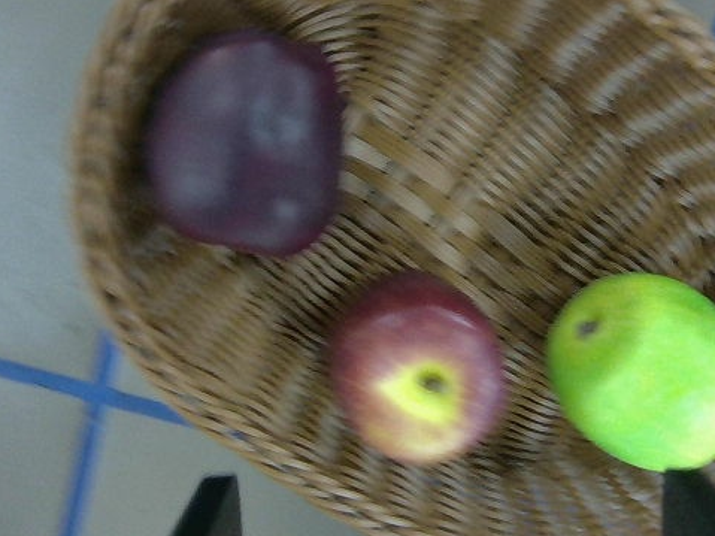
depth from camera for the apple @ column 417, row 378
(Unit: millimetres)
281mm

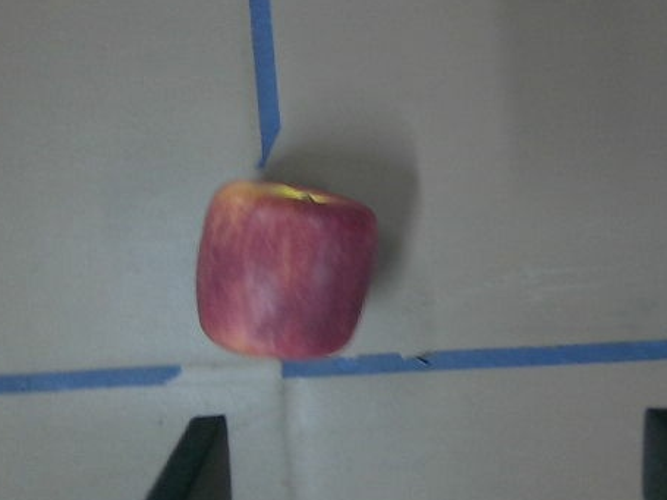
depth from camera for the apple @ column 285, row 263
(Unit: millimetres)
285mm

